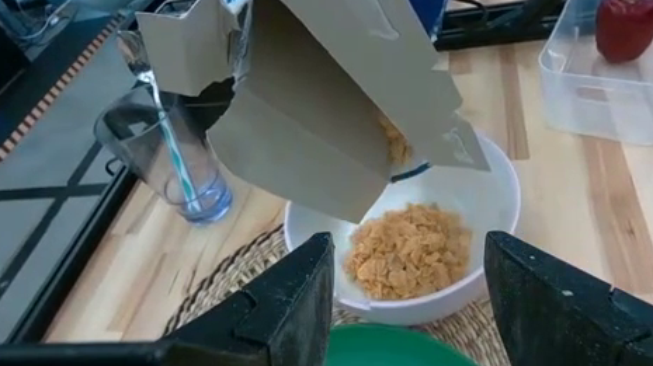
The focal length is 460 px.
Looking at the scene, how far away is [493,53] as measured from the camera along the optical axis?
1.926 ft

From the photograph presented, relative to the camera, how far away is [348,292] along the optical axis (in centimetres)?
37.3

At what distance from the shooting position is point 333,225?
0.408m

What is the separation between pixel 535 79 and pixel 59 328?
60.0cm

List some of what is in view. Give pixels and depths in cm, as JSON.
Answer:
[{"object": "blue-handled spoon", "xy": [177, 170], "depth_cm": 49.2}]

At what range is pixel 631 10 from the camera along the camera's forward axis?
44.5 cm

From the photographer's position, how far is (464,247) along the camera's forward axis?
371 mm

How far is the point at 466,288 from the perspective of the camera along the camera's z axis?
0.293 metres

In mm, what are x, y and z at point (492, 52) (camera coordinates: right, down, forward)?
(222, -175, 587)

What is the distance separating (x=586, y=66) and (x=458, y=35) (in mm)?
171

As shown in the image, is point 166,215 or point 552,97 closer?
point 552,97

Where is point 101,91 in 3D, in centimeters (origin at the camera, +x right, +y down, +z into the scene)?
(-127.0, -52.1, 268.9)

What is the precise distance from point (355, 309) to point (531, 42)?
45.9 centimetres

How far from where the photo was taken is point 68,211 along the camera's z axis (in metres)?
2.020

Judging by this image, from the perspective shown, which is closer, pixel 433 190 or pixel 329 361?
pixel 329 361

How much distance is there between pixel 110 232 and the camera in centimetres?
57.4

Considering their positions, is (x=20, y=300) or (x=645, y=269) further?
(x=20, y=300)

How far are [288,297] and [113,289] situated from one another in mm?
499
